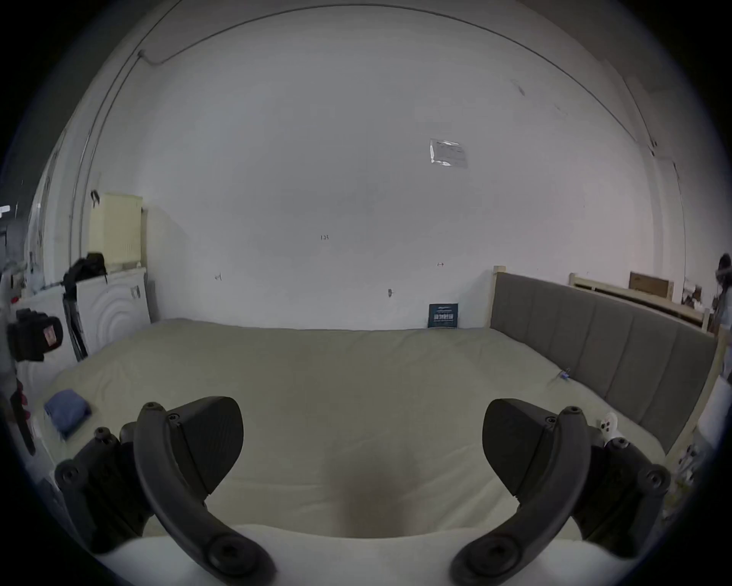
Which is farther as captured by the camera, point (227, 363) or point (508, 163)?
point (508, 163)

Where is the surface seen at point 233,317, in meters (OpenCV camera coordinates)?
(-0.755, 0.139, 1.081)

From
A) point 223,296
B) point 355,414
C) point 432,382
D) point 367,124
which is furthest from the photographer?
point 223,296

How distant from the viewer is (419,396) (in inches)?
20.97

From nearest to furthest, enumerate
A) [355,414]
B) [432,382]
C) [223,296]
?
[355,414], [432,382], [223,296]

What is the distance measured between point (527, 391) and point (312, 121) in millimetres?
1487

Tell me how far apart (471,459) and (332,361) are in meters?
0.538

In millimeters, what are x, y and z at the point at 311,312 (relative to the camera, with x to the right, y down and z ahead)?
(-283, 97, 1099)

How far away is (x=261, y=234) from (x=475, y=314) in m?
1.262

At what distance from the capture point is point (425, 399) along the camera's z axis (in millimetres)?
520

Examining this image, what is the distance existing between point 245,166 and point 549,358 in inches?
65.08

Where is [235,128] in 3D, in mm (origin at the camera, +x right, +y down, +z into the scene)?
(-761, -958, 865)

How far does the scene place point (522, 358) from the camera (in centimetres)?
63.8

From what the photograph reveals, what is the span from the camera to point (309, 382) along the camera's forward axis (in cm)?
59.6

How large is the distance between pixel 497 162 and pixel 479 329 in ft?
3.266

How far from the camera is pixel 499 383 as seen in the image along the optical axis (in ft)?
1.775

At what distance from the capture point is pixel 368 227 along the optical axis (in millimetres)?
1040

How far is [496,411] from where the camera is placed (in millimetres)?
74

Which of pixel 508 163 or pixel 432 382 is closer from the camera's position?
pixel 432 382

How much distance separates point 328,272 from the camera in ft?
3.506

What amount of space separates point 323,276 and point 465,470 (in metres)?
0.974

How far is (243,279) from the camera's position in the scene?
104.7 centimetres

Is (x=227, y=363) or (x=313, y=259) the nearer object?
(x=227, y=363)
